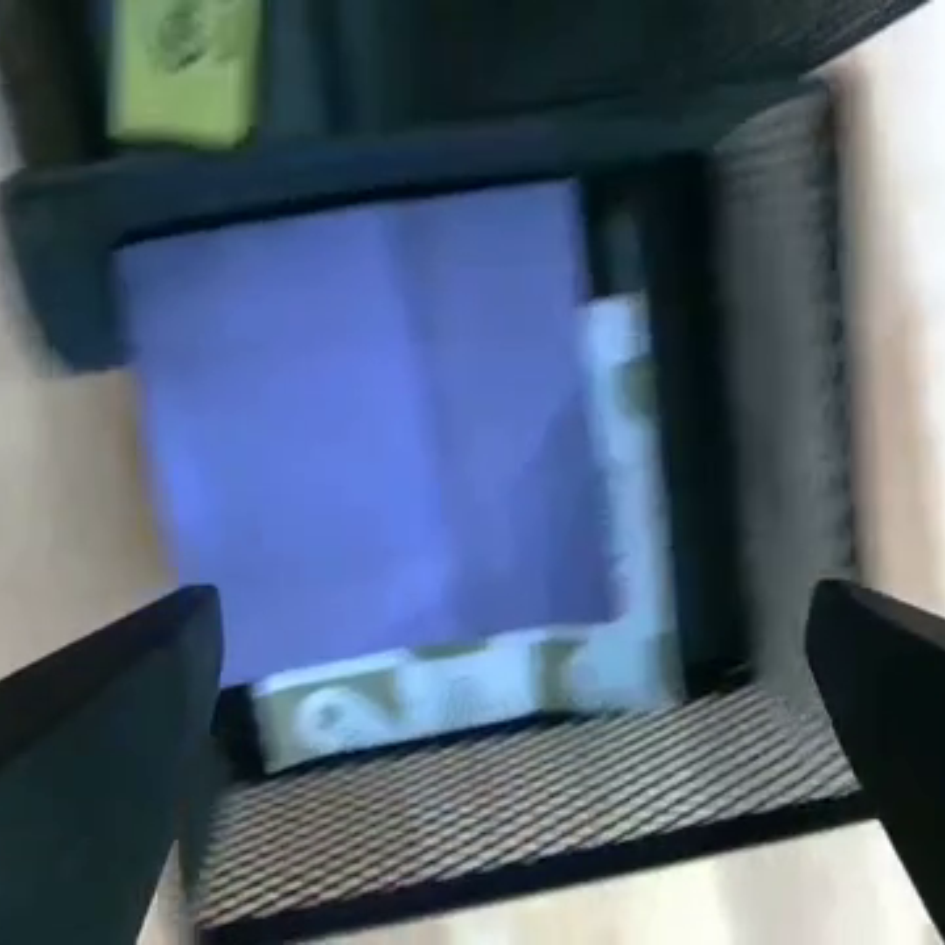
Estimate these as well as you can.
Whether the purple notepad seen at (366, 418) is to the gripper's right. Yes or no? No.
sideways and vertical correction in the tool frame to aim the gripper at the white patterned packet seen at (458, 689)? Left 0.008 m and down 0.043 m.
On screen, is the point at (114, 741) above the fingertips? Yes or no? No.
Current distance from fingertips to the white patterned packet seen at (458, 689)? 0.066 m.
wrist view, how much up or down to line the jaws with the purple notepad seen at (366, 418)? Up 0.014 m.
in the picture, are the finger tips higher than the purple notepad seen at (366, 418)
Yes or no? No.
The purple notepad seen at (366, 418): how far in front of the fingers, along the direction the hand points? 0.043 m.
